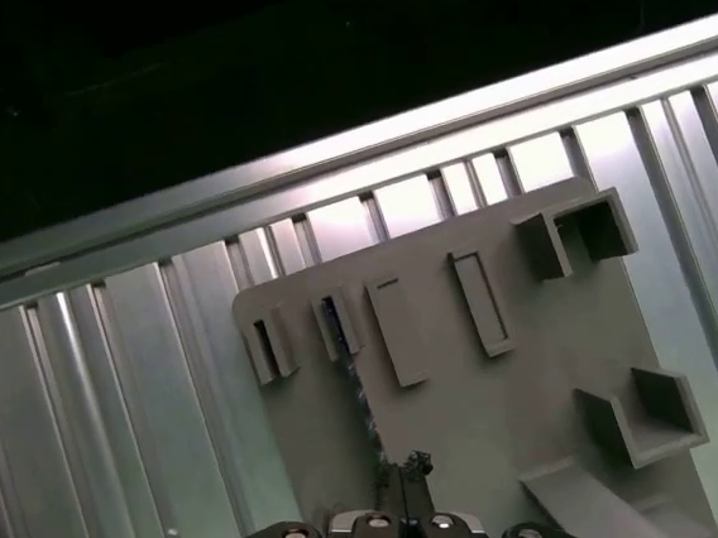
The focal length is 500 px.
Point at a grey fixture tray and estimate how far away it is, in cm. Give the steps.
Position in the image: (474, 339)
Edges: (291, 476), (653, 351)
Size in pixels = sqrt((653 - 291)^2 + (476 - 351)^2) = 383 px
Physical size: about 20.6 cm
Depth = focal length * physical size / size in pixels = 500 * 20.6 / 383 = 26.9 cm
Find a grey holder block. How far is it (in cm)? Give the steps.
Position in the image: (649, 423)
Edges: (592, 434), (691, 397)
Size in pixels = sqrt((691 - 592)^2 + (434 - 397)^2) = 106 px
Physical size: about 5.1 cm
Depth = focal length * physical size / size in pixels = 500 * 5.1 / 106 = 24.1 cm
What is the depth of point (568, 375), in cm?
26.7
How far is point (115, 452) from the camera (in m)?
0.274
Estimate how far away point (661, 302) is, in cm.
27.6
